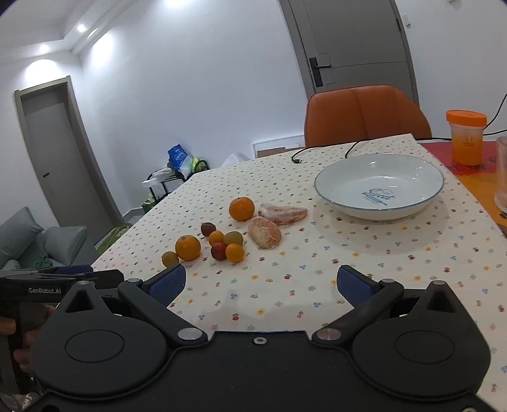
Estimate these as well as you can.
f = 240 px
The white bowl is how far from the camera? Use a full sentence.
The camera sees the white bowl at a depth of 0.360 meters.
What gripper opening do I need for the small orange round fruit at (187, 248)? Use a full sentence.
To fit around the small orange round fruit at (187, 248), the fingers should spread 0.038 meters.
